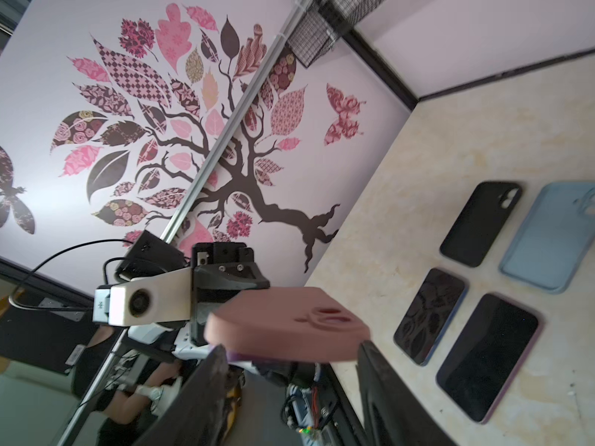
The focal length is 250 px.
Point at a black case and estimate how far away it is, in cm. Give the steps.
Location: (482, 218)
Opposite edges: (456, 261), (504, 182)
Size in the image = sqrt((504 - 456)^2 + (261 - 182)^2) = 92 px
Physical size ≈ 15.0 cm
Distance = focal length * physical size / size in the image = 250 * 15.0 / 92 = 40.8 cm
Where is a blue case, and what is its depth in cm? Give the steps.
Location: (572, 207)
Opposite edges: (528, 283), (586, 182)
Size in the image = sqrt((586 - 528)^2 + (283 - 182)^2) = 116 px
Physical size ≈ 15.1 cm
Distance = focal length * physical size / size in the image = 250 * 15.1 / 116 = 32.5 cm
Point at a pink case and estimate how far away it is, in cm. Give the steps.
Location: (281, 323)
Opposite edges: (207, 318), (368, 328)
Size in the image = sqrt((368 - 207)^2 + (328 - 318)^2) = 161 px
Physical size ≈ 6.9 cm
Distance = focal length * physical size / size in the image = 250 * 6.9 / 161 = 10.7 cm
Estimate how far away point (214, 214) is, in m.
0.766
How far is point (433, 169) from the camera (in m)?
0.592
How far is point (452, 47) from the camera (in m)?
0.613
